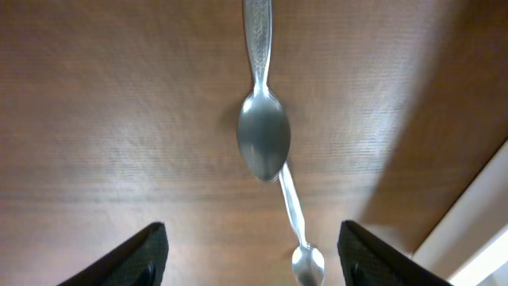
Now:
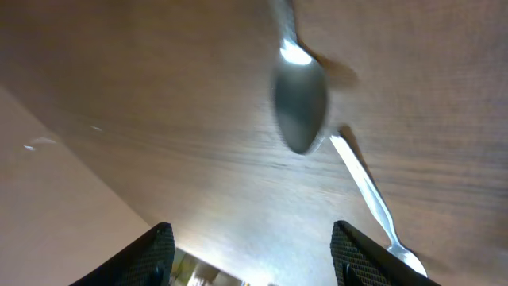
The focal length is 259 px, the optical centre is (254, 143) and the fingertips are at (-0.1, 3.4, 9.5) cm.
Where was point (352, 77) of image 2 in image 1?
[304, 117]
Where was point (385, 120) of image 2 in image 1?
[317, 147]
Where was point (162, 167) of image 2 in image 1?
out of view
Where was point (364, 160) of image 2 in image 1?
[295, 179]
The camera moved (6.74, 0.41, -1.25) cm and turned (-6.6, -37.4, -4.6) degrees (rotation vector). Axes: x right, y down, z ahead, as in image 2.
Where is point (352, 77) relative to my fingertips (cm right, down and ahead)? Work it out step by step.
Match in image 1: (304, 117)
Lens distortion: small
Corrected for the turn = (304, 117) rotated by (6.6, 37.4, 4.6) degrees = (555, 80)
Parallax in x = 555 − 352 = 203 px
Pixels from centre = 555 − 254 = 301 px
Depth = (focal length × move right − pixels from centre × move ahead) / parallax = (259 × 6.74 − 301 × (-1.25)) / 203 = (1745.66 − (-376.25)) / 203 = 2121.91 / 203 = 10.5 cm
Right of the camera = (x − centre x) × depth / focal length = (352 − 254) × 10.5 / 259 = 4.0 cm
Down from the camera = (y − centre y) × depth / focal length = (77 − 143) × 10.5 / 259 = -2.7 cm
From the fingertips = (right, down, depth) − fingertips = (4.0, -2.7, 10.5) − (-0.1, 3.4, 9.5) = (4.1, -6.1, 1.0) cm
If I closed now, would that point be between the fingertips? no
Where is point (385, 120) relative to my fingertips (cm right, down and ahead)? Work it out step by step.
Match in image 1: (317, 147)
Lens distortion: small
Corrected for the turn = (317, 147) rotated by (6.6, 37.4, 4.6) degrees = (576, 127)
Parallax in x = 576 − 385 = 191 px
Pixels from centre = 576 − 254 = 322 px
Depth = (focal length × move right − pixels from centre × move ahead) / parallax = (259 × 6.74 − 322 × (-1.25)) / 191 = (1745.66 − (-402.5)) / 191 = 2148.16 / 191 = 11.2 cm
Right of the camera = (x − centre x) × depth / focal length = (385 − 254) × 11.2 / 259 = 5.7 cm
Down from the camera = (y − centre y) × depth / focal length = (120 − 143) × 11.2 / 259 = -1.0 cm
From the fingertips = (right, down, depth) − fingertips = (5.7, -1.0, 11.2) − (-0.1, 3.4, 9.5) = (5.8, -4.4, 1.7) cm
If I closed now, would that point be between the fingertips? no
